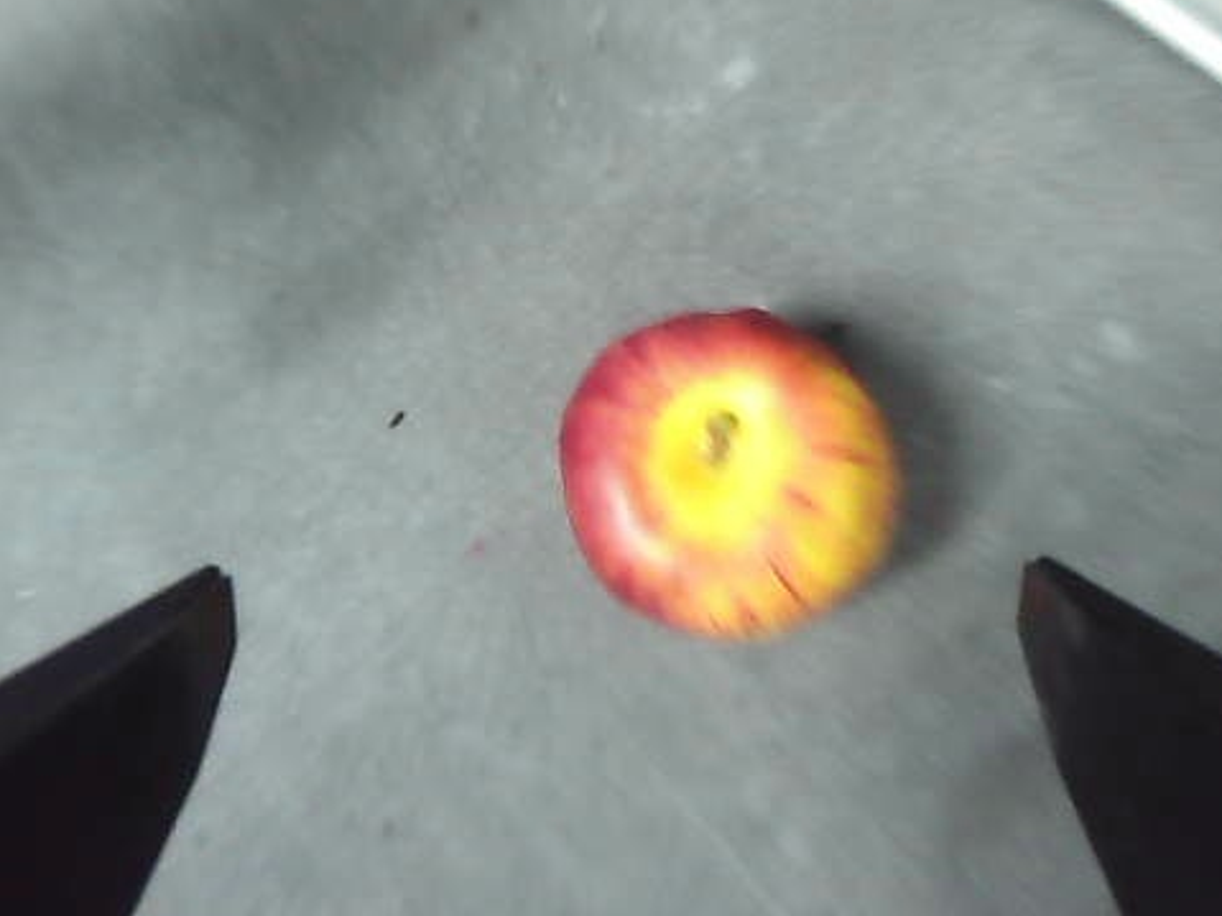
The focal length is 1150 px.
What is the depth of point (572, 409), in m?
0.255
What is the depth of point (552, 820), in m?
0.281
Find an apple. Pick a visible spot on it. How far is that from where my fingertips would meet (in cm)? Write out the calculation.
Where the fingertips would meet: at (636, 599), depth: about 12.3 cm
Apple: at (728, 470), depth: about 23.5 cm
Forward = object depth - fingertip depth = 23.5 - 12.3 = 11.2 cm
Right of the fingertips: about 2.0 cm
Down from the fingertips: about 0.1 cm
Distance = sqrt(forward^2 + right^2 + down^2) = sqrt(11.2^2 + 2.0^2 + 0.1^2) = 11.4 cm
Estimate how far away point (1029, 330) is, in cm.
29.0
